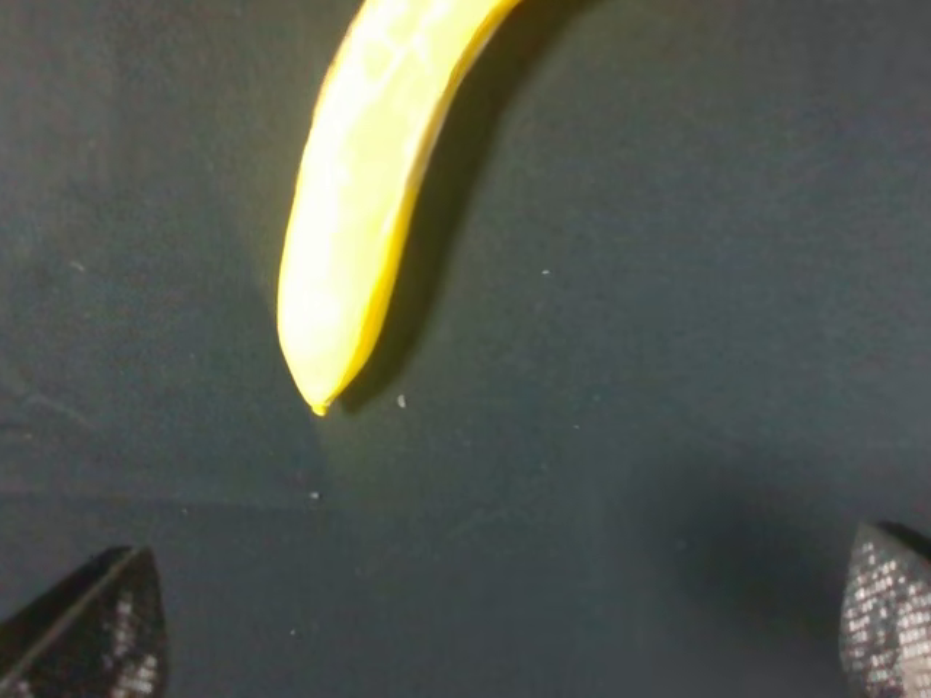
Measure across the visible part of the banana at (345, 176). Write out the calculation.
Physical size ≈ 3.3 cm
Edges: (303, 158), (413, 205)
Apparent size = √((413 − 303)² + (205 − 158)²) = 120 px
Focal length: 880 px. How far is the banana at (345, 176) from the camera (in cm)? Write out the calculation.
Distance from the camera = focal length × physical size ÷ apparent size = 880 × 3.3 ÷ 120 = 24.2 cm
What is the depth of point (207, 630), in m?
0.290
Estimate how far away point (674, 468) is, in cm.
27.7
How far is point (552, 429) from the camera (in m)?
0.278
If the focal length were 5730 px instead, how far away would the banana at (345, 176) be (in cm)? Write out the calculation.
Distance from the camera = focal length × physical size ÷ apparent size = 5730 × 3.3 ÷ 120 = 157.6 cm
